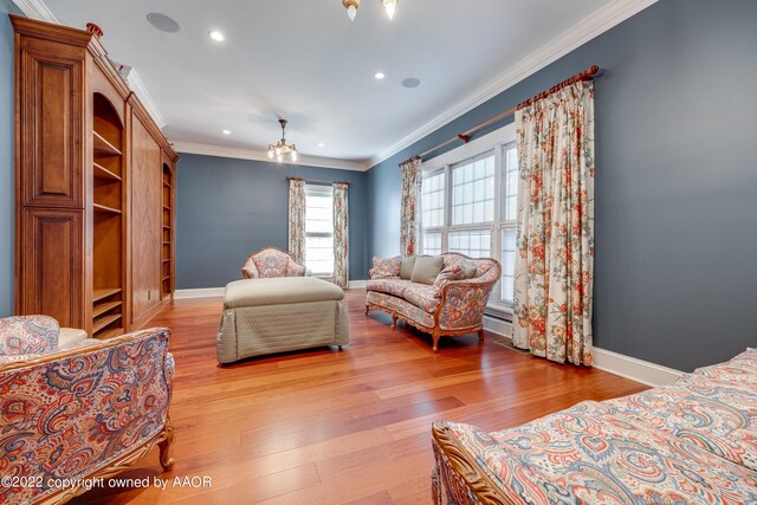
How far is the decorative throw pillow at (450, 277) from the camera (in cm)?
294.7
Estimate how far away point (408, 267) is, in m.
4.223
